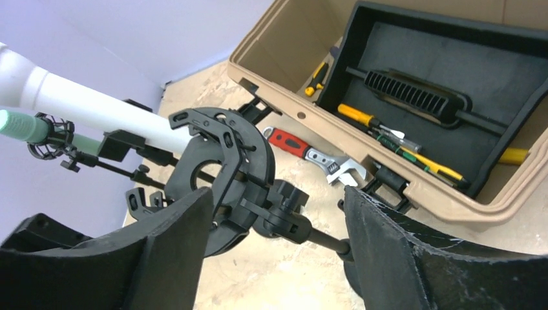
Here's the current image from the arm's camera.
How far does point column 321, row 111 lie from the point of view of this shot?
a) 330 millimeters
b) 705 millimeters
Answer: a
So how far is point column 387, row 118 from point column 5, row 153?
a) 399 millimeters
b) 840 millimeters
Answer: b
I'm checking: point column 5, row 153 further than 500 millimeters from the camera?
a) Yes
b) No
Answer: a
